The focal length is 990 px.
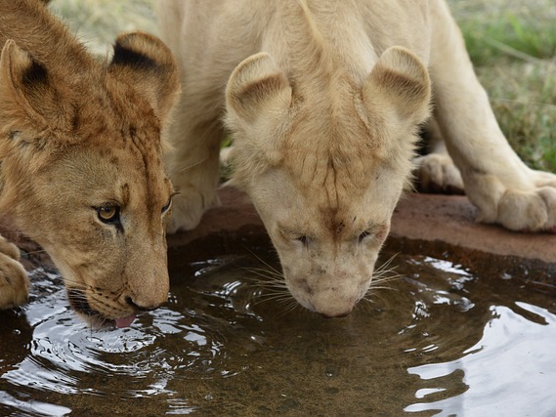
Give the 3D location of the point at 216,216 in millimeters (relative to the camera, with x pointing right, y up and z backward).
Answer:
(-321, -41, -5169)

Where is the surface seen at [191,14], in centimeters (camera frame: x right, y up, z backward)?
(-41, 93, -471)

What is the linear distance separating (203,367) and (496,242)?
1.81 m

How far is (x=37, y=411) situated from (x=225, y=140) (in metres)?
2.67

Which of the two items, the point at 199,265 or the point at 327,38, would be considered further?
the point at 199,265

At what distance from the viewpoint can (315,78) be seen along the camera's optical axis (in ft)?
12.9

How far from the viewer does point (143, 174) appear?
12.0ft

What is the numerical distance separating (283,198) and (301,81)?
0.47 m

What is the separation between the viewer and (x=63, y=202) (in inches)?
144

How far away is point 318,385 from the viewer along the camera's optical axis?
3.85m

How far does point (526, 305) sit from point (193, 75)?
188 cm

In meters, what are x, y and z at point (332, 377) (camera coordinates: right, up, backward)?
(0.22, -0.67, -3.91)

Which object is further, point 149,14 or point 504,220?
point 149,14

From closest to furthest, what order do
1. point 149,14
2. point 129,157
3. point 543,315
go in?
point 129,157, point 543,315, point 149,14

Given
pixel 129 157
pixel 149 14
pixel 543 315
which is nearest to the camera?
pixel 129 157

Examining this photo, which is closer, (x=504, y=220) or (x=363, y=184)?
(x=363, y=184)

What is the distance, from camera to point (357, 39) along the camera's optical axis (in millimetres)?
4125

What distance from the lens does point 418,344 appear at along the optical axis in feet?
13.8

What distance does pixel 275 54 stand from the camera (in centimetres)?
411

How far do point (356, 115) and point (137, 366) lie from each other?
1.31m

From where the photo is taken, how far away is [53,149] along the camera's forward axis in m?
3.58

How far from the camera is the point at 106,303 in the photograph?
12.3 ft

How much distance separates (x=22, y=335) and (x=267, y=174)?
121 cm
